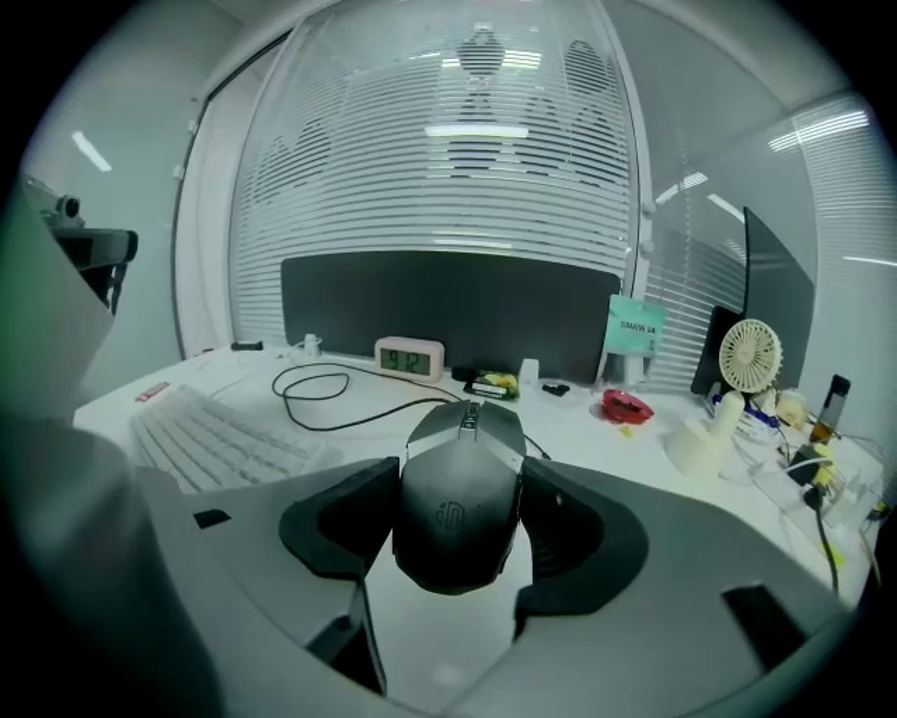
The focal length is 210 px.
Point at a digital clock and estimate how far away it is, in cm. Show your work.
Location: (418, 359)
Endpoints: (406, 378), (411, 339)
Apparent size = sqrt((411 - 406)**2 + (378 - 339)**2) = 39 px
Actual size ~ 7.9 cm
Distance = focal length * actual size / apparent size = 210 * 7.9 / 39 = 42.5 cm
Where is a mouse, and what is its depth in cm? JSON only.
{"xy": [459, 494], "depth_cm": 7.5}
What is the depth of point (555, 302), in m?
0.38
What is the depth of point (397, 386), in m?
0.39
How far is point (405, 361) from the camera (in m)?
0.41
